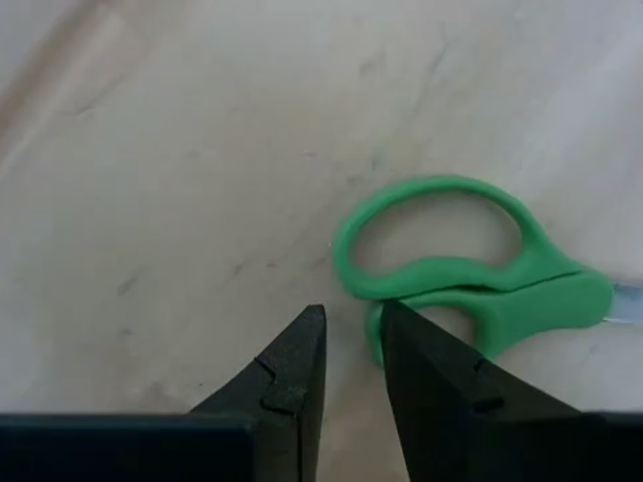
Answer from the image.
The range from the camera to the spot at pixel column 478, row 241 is 11.2 centimeters.
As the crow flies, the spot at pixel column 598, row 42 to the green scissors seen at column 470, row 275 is 6.5 centimeters.
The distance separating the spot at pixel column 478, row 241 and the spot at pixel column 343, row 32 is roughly 6.1 centimeters.
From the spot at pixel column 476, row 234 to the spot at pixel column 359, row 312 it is 3.6 centimeters.
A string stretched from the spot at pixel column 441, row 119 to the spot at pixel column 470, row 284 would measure 4.2 centimeters.
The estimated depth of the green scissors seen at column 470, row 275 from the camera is 10.9 centimeters.
